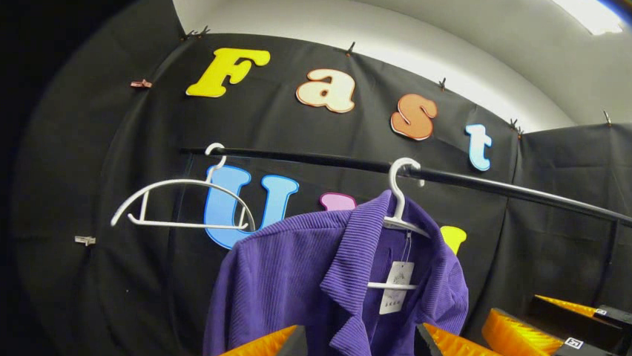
> In this picture, how far from the camera is the surface at <509, 163>? Answer in inches. No need to be exact.
The surface at <509, 163> sits 36 inches from the camera.
> nearer the camera? the surface at <225, 130> or the surface at <304, 293>
Of the surface at <225, 130> and the surface at <304, 293>, the camera is closer to the surface at <304, 293>.
> Tell me the distance from the viewpoint to the surface at <553, 172>. Answer in inches. No need to be exact.
Measured from the camera, the surface at <553, 172> is 27 inches away.
> Could you estimate how far the surface at <254, 97> is from the camera? Answer in inches. No need to be exact.
Along the camera's viewing axis, the surface at <254, 97> is 34 inches out.
> What's the straight distance from the surface at <225, 130> over to the surface at <290, 345>? Answer in inches. No need to be exact.
The distance separating the surface at <225, 130> and the surface at <290, 345> is roughly 34 inches.
> How far away from the viewer does the surface at <290, 345> sit? Answer in inches. No need to be exact.
The camera is separated from the surface at <290, 345> by 4 inches.
> Measure how far the surface at <553, 172> and the surface at <304, 293> are from each other. Answer in inches. No need to be exact.
The distance separating the surface at <553, 172> and the surface at <304, 293> is roughly 48 inches.
